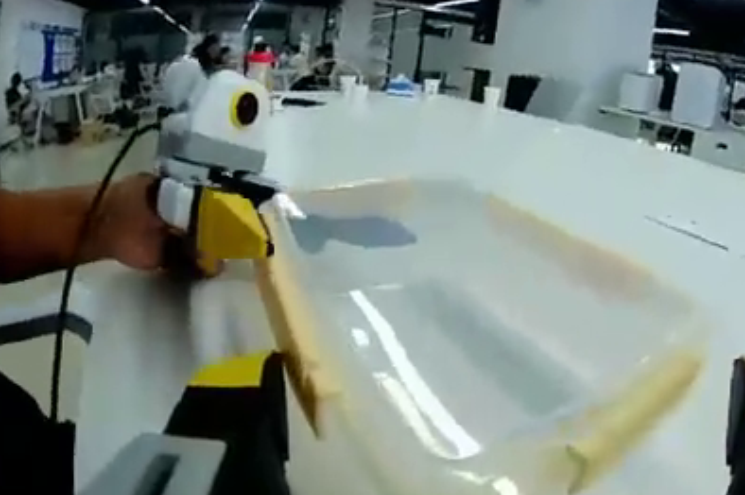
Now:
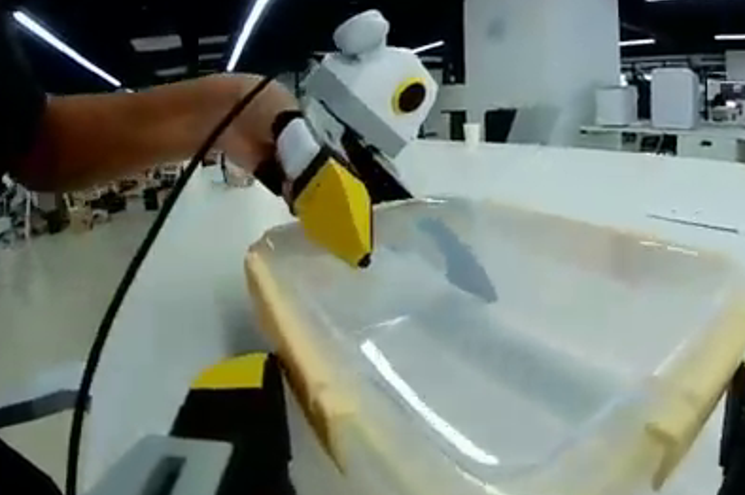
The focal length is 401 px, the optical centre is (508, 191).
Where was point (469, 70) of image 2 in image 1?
[500, 32]
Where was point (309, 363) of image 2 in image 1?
[304, 343]
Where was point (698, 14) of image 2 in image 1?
[738, 15]
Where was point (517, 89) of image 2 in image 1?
[544, 59]
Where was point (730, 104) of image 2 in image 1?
out of view
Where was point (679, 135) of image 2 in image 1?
[697, 132]
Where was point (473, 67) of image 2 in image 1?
[505, 29]
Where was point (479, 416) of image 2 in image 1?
[447, 392]
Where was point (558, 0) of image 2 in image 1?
out of view
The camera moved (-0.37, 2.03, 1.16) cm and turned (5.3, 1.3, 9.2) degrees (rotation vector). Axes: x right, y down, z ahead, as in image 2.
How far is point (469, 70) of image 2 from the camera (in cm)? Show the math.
In image 1: (500, 32)
Lens distortion: too large to triangulate
Estimated depth ≈ 380.5 cm
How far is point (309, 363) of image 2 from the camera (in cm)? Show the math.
In image 1: (304, 343)
Lens distortion: too large to triangulate
Estimated depth ≈ 8.5 cm
